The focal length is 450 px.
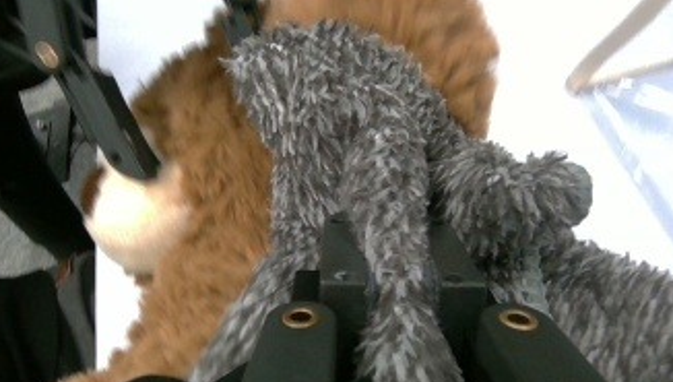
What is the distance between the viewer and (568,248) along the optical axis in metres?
0.102

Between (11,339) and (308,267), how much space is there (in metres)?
0.343

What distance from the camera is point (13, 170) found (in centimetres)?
42.0

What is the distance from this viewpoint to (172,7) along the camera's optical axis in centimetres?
38.4

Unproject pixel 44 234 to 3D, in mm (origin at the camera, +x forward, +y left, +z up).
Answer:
(485, 318, -47)

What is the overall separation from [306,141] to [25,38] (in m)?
0.102

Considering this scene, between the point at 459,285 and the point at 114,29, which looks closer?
the point at 459,285

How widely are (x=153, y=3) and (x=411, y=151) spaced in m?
0.377

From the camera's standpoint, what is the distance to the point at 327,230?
8.9 centimetres

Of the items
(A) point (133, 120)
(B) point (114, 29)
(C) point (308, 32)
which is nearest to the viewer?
(C) point (308, 32)

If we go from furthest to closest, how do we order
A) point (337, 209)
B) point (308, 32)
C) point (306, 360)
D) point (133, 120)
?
point (133, 120) > point (308, 32) > point (337, 209) > point (306, 360)

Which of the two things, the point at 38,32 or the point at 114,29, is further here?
the point at 114,29

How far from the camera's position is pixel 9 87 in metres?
0.333

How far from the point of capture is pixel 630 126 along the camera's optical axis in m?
0.251

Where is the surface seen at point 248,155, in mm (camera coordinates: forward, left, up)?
(158, 31, 12)

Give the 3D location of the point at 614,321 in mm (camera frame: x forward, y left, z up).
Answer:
(93, -59, -28)

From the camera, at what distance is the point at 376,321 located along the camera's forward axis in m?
0.070

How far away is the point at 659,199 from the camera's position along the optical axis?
225 mm

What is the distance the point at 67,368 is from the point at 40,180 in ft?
0.688

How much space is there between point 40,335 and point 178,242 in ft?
0.869

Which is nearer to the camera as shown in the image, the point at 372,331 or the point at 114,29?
the point at 372,331

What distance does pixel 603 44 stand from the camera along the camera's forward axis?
23.9cm
